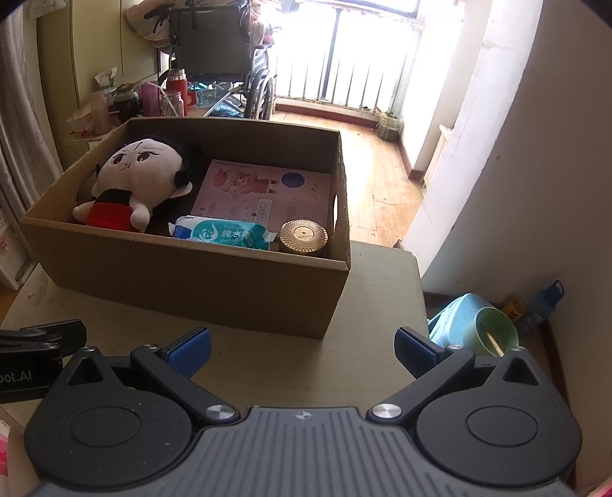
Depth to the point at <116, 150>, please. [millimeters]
361mm
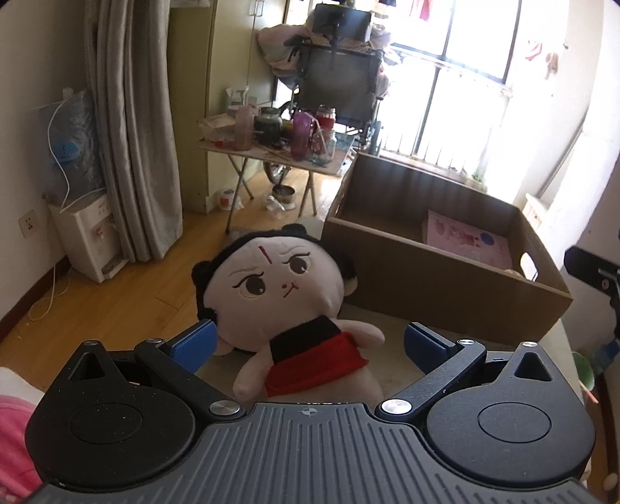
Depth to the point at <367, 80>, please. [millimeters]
1156mm
